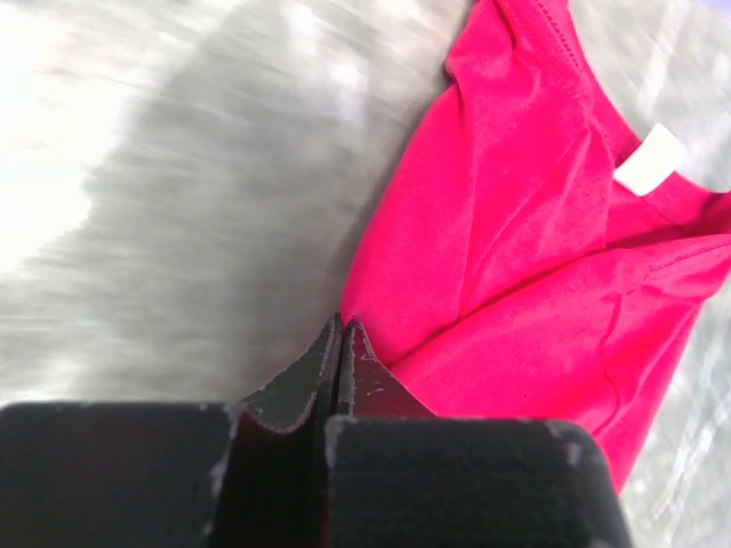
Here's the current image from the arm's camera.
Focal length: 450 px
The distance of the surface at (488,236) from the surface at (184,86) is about 119 millimeters.
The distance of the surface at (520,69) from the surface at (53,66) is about 158 millimeters.
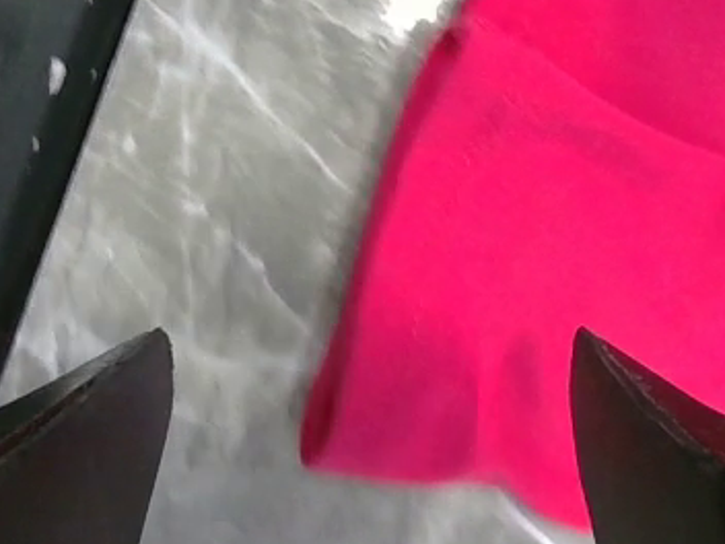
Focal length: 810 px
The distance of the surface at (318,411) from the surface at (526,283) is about 54 millimeters.
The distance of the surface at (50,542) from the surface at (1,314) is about 75 millimeters.
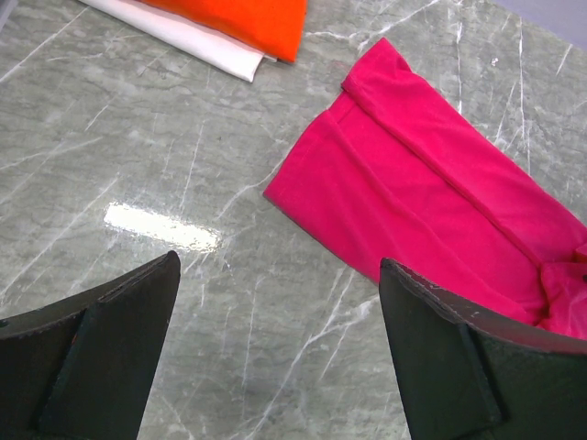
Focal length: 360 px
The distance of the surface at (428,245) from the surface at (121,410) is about 343 millimeters.
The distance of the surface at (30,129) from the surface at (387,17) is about 396 millimeters.
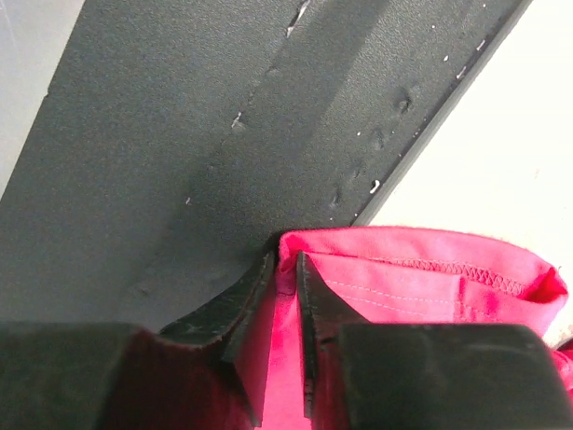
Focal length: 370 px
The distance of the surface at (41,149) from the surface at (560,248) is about 220 millimeters.
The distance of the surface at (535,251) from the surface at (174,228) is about 162 millimeters.
